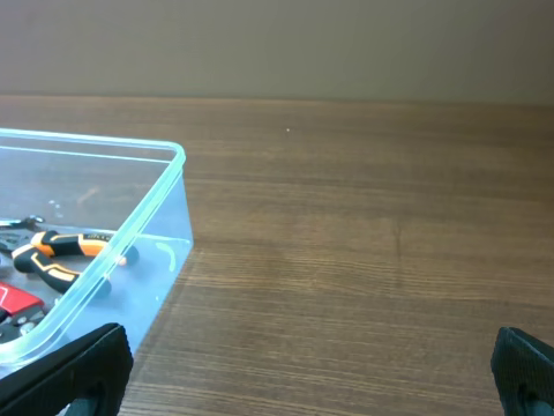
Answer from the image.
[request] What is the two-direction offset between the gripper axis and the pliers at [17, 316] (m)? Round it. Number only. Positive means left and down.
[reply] (+0.21, +0.11)
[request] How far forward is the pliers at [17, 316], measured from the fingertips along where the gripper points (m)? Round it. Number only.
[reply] 0.13
